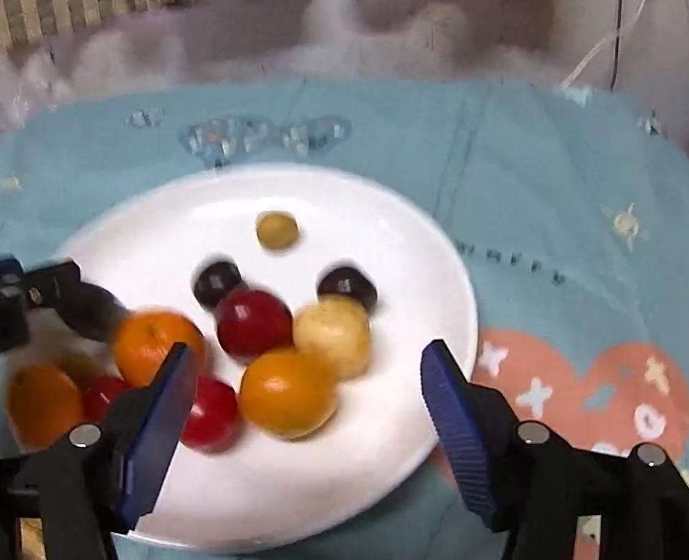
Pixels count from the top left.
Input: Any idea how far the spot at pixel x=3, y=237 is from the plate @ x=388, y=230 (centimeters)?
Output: 34.3 cm.
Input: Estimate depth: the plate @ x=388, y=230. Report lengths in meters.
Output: 0.260 m.
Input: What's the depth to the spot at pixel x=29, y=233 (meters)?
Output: 0.308 m.
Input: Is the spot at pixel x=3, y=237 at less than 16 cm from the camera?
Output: No.
